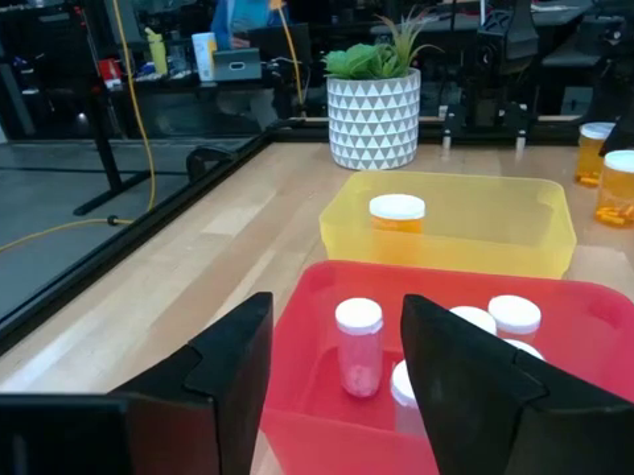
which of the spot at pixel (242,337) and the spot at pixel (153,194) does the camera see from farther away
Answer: The spot at pixel (153,194)
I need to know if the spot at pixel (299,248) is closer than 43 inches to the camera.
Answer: Yes
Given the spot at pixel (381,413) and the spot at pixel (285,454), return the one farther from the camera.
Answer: The spot at pixel (381,413)
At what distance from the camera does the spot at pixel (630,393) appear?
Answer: 8.4 inches
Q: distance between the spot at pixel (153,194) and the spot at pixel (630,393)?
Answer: 110.0 inches
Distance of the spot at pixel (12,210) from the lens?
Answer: 106.0 inches
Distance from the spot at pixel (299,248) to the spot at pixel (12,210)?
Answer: 117.9 inches
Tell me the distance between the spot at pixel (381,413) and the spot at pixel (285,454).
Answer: 2.8 inches
